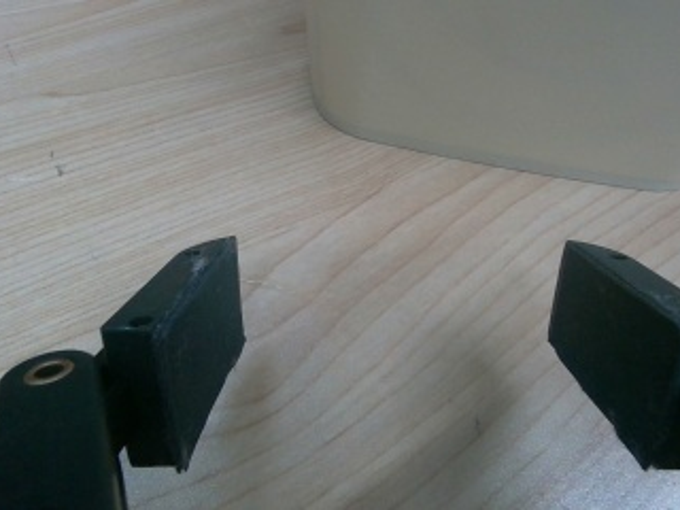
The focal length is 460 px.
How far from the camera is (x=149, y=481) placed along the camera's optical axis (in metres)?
0.097

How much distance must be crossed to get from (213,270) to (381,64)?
82mm

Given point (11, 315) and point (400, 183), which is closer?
point (11, 315)

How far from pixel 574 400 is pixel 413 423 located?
40 millimetres

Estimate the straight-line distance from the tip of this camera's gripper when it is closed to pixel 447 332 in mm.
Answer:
20

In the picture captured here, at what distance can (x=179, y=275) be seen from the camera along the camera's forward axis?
0.254 ft

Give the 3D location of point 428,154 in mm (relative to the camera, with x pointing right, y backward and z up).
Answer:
(30, -153, 34)

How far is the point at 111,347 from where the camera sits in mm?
64

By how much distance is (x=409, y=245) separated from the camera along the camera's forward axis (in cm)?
13.3

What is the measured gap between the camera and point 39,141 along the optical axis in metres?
0.151

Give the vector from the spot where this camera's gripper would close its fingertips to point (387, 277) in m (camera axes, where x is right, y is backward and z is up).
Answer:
(0.000, -0.014, 0.001)

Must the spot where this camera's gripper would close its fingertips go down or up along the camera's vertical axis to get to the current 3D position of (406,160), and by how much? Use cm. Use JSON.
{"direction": "up", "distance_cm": 3.9}

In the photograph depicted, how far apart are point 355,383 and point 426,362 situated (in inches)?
0.72

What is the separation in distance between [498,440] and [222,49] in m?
0.167

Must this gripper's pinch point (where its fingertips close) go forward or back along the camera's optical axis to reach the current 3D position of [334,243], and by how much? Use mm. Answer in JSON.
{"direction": "forward", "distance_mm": 19}

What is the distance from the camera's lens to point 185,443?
70 millimetres

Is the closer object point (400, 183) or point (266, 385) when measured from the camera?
point (266, 385)

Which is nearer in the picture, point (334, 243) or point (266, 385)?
point (266, 385)

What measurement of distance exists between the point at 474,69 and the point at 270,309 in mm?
85

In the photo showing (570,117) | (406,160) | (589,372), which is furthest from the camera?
(406,160)

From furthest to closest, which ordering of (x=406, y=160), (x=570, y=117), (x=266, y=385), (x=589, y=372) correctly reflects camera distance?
(x=406, y=160) → (x=570, y=117) → (x=266, y=385) → (x=589, y=372)

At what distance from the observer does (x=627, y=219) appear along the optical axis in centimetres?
14.1

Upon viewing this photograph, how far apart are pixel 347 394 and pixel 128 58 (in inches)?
5.93

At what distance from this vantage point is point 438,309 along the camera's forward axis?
12.2 centimetres

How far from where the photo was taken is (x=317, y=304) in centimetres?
12.2

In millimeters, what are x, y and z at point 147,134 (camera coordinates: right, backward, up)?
(-64, -154, 40)

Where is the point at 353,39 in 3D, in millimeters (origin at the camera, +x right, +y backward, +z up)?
(4, -127, 60)
